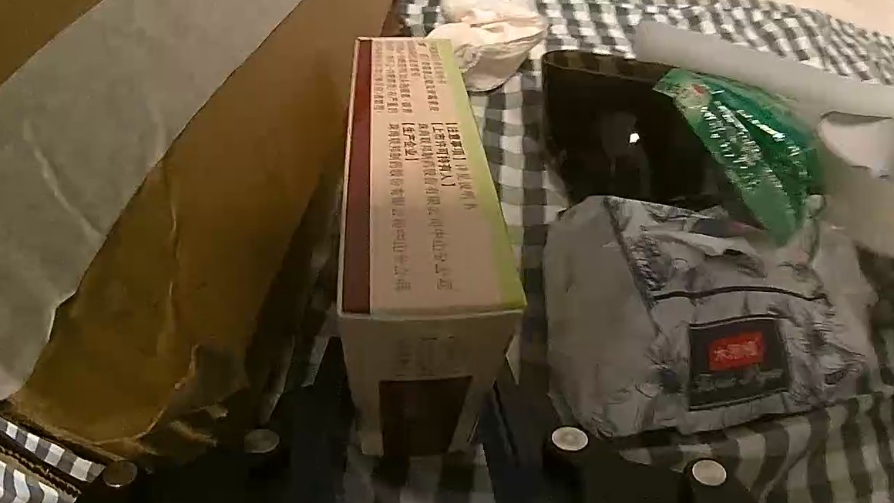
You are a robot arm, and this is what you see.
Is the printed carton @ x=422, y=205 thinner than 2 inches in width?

yep

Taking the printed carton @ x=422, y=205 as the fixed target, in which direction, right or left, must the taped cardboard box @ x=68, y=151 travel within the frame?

right

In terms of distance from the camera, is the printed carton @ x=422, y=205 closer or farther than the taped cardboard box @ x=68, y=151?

farther

